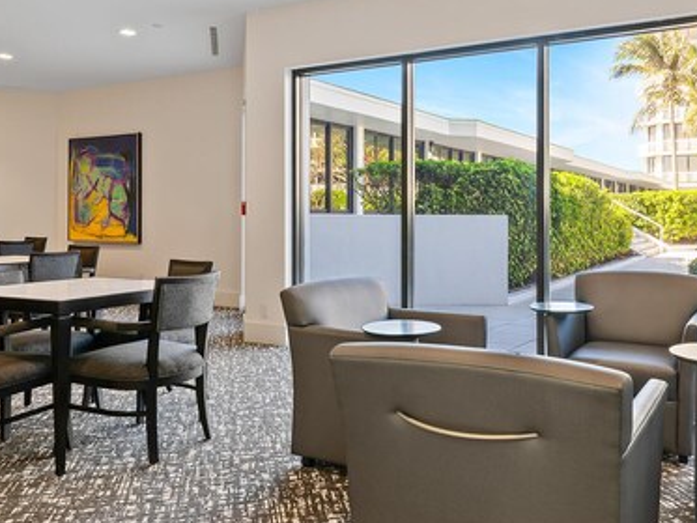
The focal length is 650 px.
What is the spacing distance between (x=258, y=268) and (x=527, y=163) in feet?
9.27

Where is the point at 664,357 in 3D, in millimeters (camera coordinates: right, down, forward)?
(1669, 510, 3268)

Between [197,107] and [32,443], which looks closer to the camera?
[32,443]

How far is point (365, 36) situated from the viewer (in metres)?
5.77

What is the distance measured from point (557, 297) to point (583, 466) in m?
3.88

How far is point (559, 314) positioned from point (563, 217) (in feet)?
5.85

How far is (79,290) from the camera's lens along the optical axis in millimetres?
3713

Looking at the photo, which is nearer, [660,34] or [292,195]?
[660,34]

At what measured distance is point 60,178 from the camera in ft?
35.3

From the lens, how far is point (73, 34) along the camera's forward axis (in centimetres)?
746

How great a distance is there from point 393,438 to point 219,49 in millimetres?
7198

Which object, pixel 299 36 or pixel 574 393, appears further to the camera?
pixel 299 36

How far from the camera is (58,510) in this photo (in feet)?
9.51

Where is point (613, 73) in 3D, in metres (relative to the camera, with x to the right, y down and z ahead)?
(2.07, -1.46, 4.80)

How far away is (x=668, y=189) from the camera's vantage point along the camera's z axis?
458cm

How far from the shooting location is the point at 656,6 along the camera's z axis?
4.34 meters

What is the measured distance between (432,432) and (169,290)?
2.14 meters

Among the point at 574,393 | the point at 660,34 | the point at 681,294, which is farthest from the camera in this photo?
the point at 660,34

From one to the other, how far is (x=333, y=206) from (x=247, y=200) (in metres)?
0.86

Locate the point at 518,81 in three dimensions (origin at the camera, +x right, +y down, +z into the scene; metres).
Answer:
(1.42, -1.50, 5.22)

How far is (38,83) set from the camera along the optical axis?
33.4 ft

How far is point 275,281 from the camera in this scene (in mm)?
6413

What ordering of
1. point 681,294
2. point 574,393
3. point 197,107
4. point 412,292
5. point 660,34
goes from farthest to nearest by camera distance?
point 197,107, point 412,292, point 660,34, point 681,294, point 574,393
